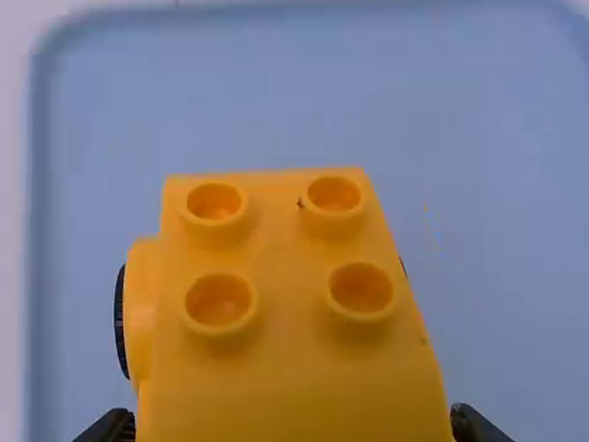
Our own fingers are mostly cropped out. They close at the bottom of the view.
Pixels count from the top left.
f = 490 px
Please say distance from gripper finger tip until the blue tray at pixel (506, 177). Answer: 18.2 cm.
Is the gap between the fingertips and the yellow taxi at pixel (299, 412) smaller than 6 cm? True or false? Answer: True.
